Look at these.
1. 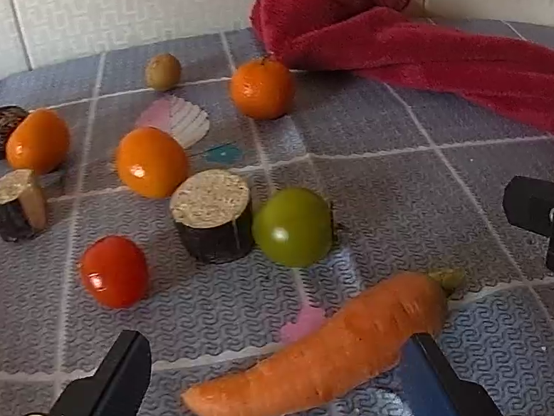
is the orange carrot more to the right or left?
Right.
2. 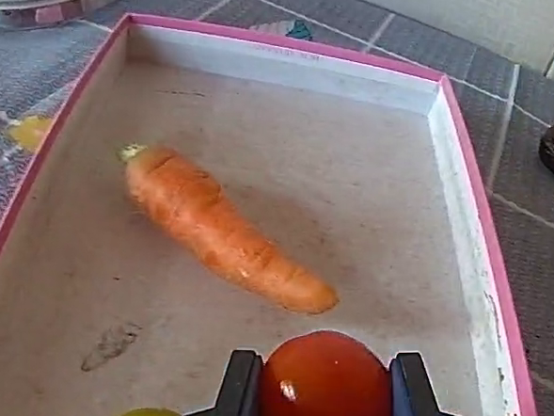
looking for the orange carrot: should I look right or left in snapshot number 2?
Left.
